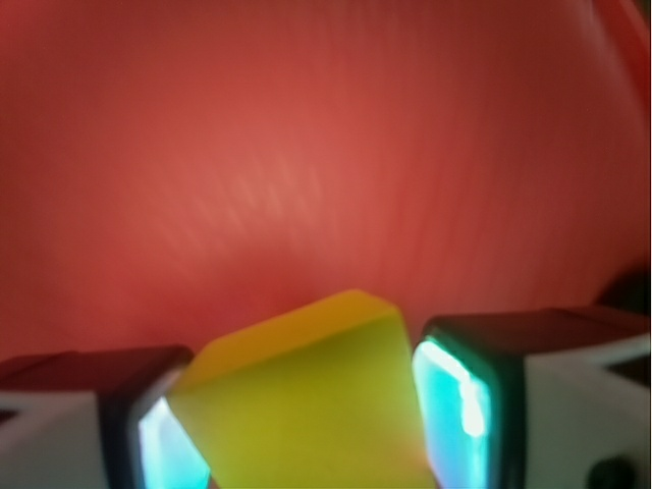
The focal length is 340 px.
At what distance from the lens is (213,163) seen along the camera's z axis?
0.09 meters

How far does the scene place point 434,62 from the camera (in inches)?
3.83

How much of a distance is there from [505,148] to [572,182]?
2.7 centimetres

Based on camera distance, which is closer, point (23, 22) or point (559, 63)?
point (23, 22)

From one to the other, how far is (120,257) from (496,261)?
0.11 meters

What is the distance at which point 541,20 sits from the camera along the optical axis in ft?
0.33

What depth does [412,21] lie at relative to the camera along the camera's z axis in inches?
3.78

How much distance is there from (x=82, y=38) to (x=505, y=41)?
0.13 metres

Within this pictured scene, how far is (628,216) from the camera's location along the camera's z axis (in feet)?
0.35

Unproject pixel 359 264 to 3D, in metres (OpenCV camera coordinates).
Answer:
(0.014, 0.004, 0.096)

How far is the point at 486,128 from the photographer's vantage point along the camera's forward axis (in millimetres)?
100

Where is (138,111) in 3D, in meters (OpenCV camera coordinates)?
(-0.046, -0.037, 0.087)

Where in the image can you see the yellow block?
(307, 398)

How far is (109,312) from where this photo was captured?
0.09m

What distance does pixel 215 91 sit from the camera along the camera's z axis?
9.0 cm

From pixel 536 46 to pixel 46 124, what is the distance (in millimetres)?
150
